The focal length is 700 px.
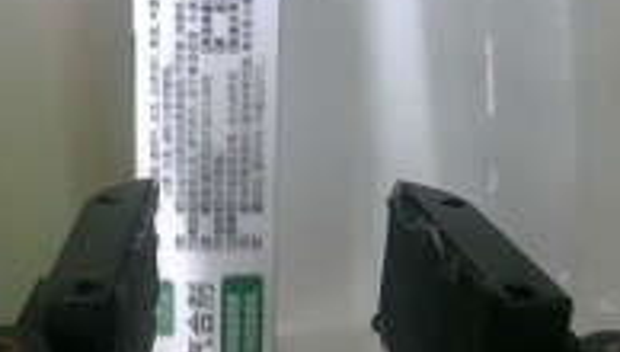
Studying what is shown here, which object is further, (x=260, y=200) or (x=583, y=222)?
(x=583, y=222)

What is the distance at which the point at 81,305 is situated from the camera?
0.071 m

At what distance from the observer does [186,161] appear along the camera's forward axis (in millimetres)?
127

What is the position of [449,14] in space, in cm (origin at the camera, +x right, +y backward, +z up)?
(4.3, -23.1, 5.1)

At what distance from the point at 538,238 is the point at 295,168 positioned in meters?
0.084

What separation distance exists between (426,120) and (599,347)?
16.3 cm

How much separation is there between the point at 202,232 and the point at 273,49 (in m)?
0.037

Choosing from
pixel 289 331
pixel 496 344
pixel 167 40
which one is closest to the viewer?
pixel 496 344

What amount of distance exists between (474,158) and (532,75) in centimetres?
3.1

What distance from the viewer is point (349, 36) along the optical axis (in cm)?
22.8

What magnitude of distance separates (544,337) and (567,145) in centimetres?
17.3

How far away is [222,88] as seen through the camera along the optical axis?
0.433 ft

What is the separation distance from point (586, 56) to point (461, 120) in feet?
0.141

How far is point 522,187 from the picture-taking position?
0.789ft

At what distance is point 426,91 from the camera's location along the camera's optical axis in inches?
9.18

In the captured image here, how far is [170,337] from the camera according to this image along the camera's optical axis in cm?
13.7

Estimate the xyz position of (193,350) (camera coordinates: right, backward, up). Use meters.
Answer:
(-0.024, -0.137, -0.035)

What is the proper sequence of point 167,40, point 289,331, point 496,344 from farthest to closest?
1. point 289,331
2. point 167,40
3. point 496,344

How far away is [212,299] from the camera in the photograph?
0.135 m

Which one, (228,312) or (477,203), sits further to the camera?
(477,203)

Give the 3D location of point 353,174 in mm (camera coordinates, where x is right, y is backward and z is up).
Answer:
(13, -234, 0)

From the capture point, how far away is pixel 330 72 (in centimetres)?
22.9
